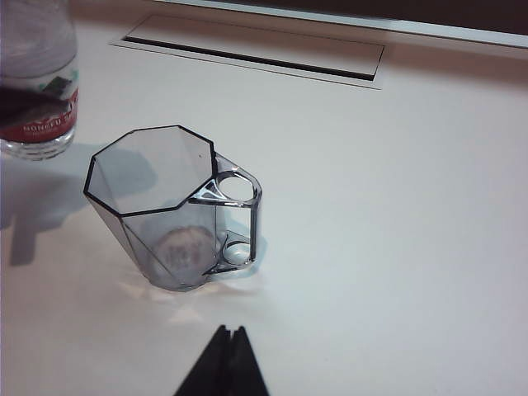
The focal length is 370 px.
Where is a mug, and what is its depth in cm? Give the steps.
Position in the image: (153, 186)
Opposite edges: (130, 132), (230, 269)
Size in the image = √((230 - 130)² + (269 - 132)²) = 170 px
Real size ≈ 12.0 cm
Distance from the camera = focal length · real size / size in the image = 370 · 12.0 / 170 = 26.1 cm
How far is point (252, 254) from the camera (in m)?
0.27
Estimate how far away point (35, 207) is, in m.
0.35
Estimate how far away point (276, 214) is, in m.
0.33
